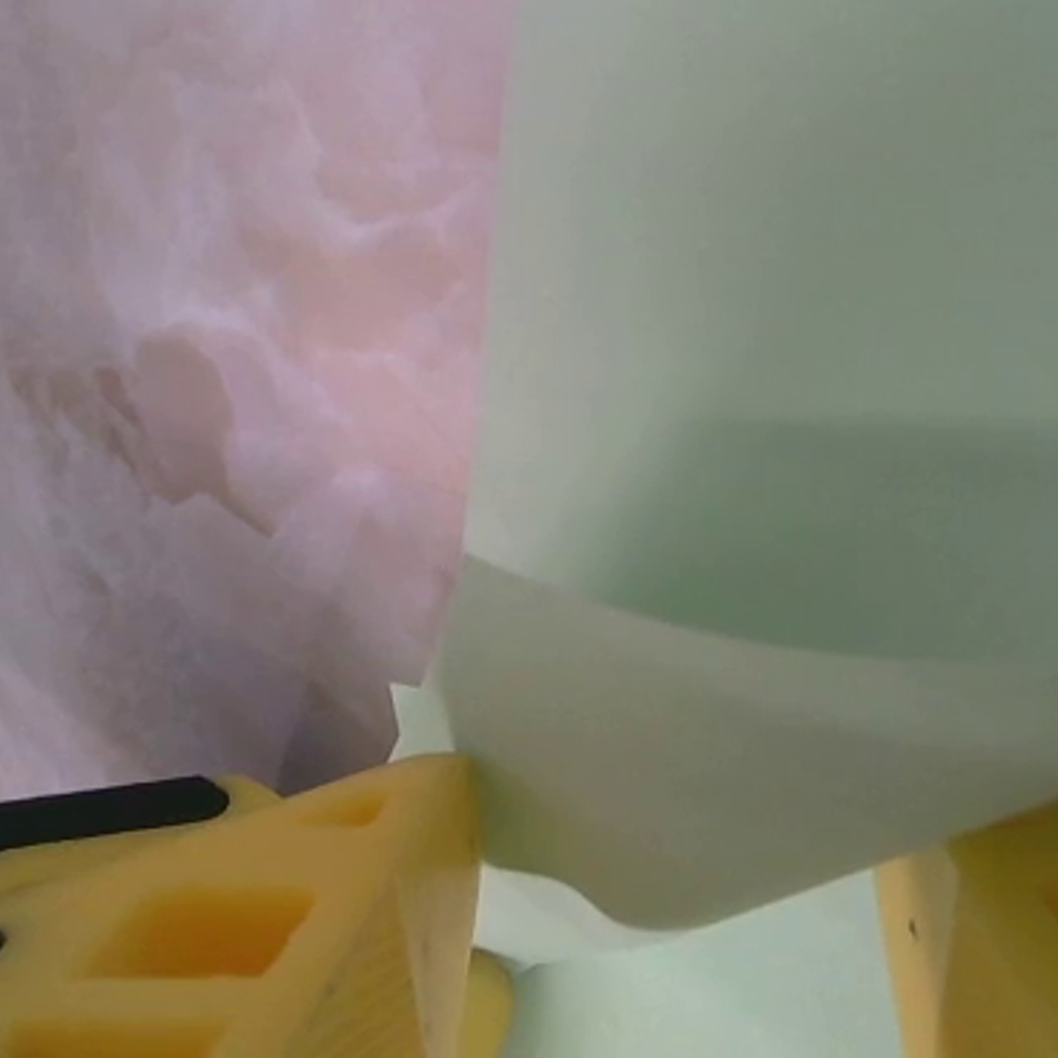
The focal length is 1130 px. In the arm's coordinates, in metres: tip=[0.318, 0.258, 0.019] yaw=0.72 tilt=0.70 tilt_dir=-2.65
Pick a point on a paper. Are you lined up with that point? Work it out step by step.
Paper: at (1039, 334)
Going straight down, the gripper lands at: (682, 808)
Offset right in the picture ≈ 0.023 m
Offset up in the picture ≈ 0.043 m
Picture right, in the arm's axes = (cos(yaw), sin(yaw)) = (cos(0.72), sin(0.72)) = (0.752, 0.659)
Picture up, in the arm's axes = (-sin(yaw), cos(yaw)) = (-0.659, 0.752)
Move = offset right · picture right + offset up · picture up = 0.023 · (0.752, 0.659) + 0.043 · (-0.659, 0.752) = (-0.011, 0.047) m
New position = tip + move = (0.318, 0.258) + (-0.011, 0.047) = (0.307, 0.305) m
Length of the move = √((-0.011)² + 0.047²) = 0.048 m
Lined up (within 0.02 m)? 0.048 ≥ 0.02, so no
